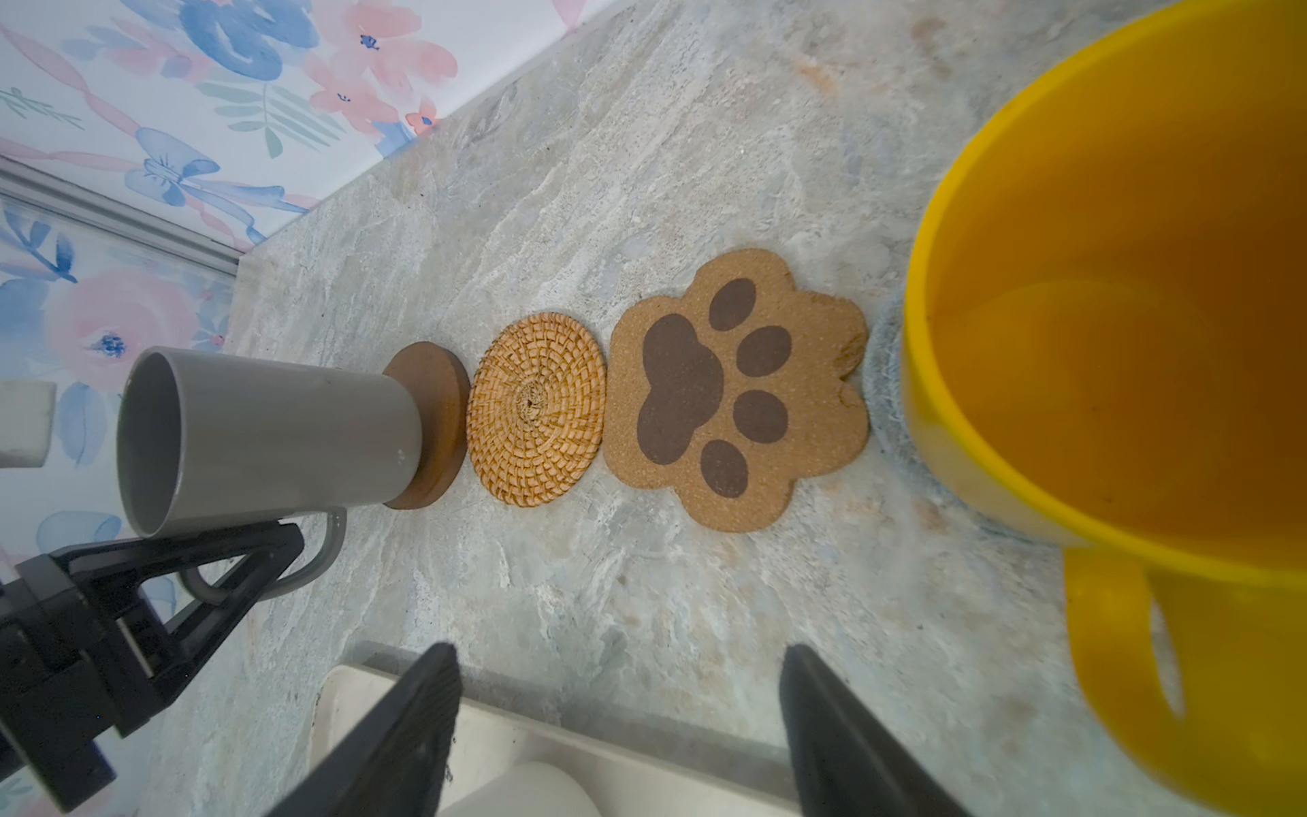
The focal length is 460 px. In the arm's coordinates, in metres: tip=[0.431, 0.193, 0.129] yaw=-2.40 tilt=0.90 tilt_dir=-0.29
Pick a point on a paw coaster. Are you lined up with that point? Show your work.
Paw coaster: at (736, 389)
Going straight down, the gripper lands at: (762, 606)
Error right in the image ~ -0.002 m
Error up in the image ~ 0.084 m
Image right, in the arm's axes = (cos(yaw), sin(yaw)) = (cos(-2.40), sin(-2.40)) = (-0.737, -0.675)
Image up, in the arm's axes = (-sin(yaw), cos(yaw)) = (0.675, -0.737)
Move = error right * image right + error up * image up = -0.002 * (-0.737, -0.675) + 0.084 * (0.675, -0.737) = (0.058, -0.061) m
New position = tip + move = (0.431, 0.193) + (0.058, -0.061) = (0.489, 0.132) m
Distance to move = sqrt(0.058**2 + (-0.061)**2) = 0.084 m
Lined up (within 0.02 m)? 0.084 >= 0.02, so no
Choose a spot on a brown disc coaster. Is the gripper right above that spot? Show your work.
Brown disc coaster: at (437, 423)
Going straight down, the gripper lands at: (762, 606)
Error right in the image ~ -0.198 m
Error up in the image ~ 0.095 m
Image right, in the arm's axes = (cos(yaw), sin(yaw)) = (cos(-2.40), sin(-2.40)) = (-0.737, -0.675)
Image up, in the arm's axes = (-sin(yaw), cos(yaw)) = (0.675, -0.737)
Move = error right * image right + error up * image up = -0.198 * (-0.737, -0.675) + 0.095 * (0.675, -0.737) = (0.210, 0.064) m
New position = tip + move = (0.431, 0.193) + (0.210, 0.064) = (0.641, 0.257) m
Distance to move = sqrt(0.210**2 + 0.064**2) = 0.220 m
Lined up (within 0.02 m)? 0.220 >= 0.02, so no
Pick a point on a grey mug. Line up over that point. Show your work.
Grey mug: at (270, 430)
Going straight down, the gripper lands at: (762, 606)
Error right in the image ~ -0.193 m
Error up in the image ~ 0.072 m
Image right, in the arm's axes = (cos(yaw), sin(yaw)) = (cos(-2.40), sin(-2.40)) = (-0.737, -0.675)
Image up, in the arm's axes = (-sin(yaw), cos(yaw)) = (0.675, -0.737)
Move = error right * image right + error up * image up = -0.193 * (-0.737, -0.675) + 0.072 * (0.675, -0.737) = (0.191, 0.077) m
New position = tip + move = (0.431, 0.193) + (0.191, 0.077) = (0.622, 0.270) m
Distance to move = sqrt(0.191**2 + 0.077**2) = 0.206 m
Lined up before moving (within 0.02 m)? 0.206 >= 0.02, so no
